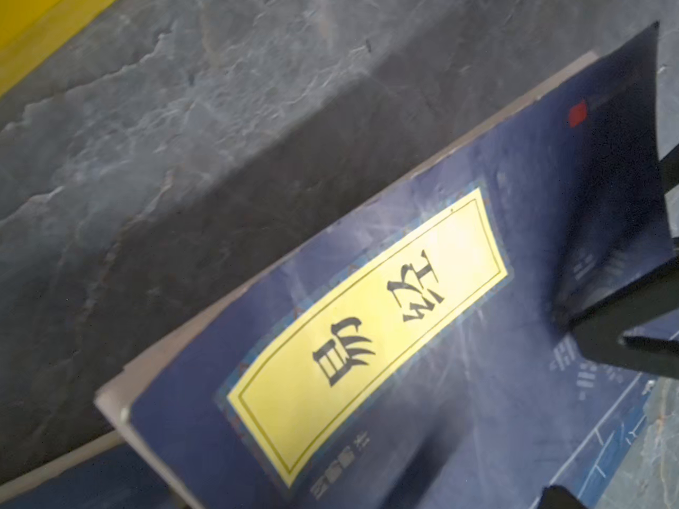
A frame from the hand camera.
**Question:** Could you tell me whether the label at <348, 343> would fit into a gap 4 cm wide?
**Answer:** yes

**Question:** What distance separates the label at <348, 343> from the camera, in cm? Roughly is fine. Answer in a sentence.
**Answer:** The distance from the camera to the label at <348, 343> is 9 cm.

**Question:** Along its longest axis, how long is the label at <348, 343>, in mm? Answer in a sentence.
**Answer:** Taking its longest dimension, the label at <348, 343> measures about 87 mm.

